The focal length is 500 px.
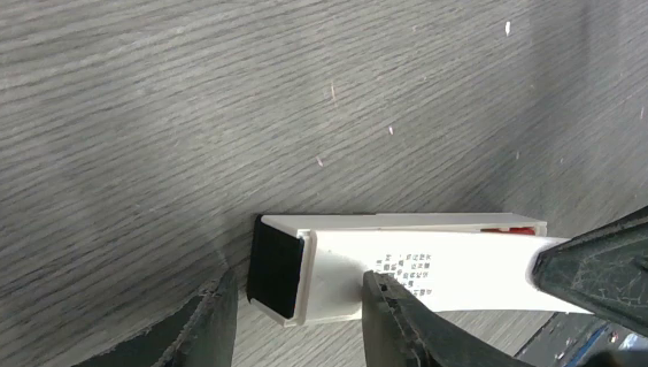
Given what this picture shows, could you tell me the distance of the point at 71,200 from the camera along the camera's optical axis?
117 millimetres

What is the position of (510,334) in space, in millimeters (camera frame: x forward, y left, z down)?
(285, -109, 88)

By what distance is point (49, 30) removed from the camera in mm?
108

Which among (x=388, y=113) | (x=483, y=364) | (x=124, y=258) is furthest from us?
(x=388, y=113)

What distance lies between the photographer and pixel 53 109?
112mm

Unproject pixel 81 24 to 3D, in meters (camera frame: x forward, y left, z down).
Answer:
(0.112, 0.054, -0.035)

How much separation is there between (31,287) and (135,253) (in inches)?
1.00

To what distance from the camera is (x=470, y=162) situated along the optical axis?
0.730ft

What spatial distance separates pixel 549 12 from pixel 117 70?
0.668 feet

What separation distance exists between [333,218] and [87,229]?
75 millimetres

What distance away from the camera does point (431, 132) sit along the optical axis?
20.1 cm

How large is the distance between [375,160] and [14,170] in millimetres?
115

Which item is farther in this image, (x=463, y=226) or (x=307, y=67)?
(x=463, y=226)

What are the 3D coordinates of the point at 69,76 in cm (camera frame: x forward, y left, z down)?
(11.3, 5.8, -2.4)

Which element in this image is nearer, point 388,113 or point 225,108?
point 225,108

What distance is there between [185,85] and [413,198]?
10.5 centimetres

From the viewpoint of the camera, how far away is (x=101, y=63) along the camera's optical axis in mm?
116

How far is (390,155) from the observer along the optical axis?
0.187 m

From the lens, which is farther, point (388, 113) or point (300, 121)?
point (388, 113)

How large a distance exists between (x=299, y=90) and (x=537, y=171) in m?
0.165

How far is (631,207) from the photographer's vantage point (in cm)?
37.4

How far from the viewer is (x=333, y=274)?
149mm

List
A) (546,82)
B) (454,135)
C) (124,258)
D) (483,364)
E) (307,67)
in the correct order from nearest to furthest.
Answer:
(483,364), (124,258), (307,67), (454,135), (546,82)
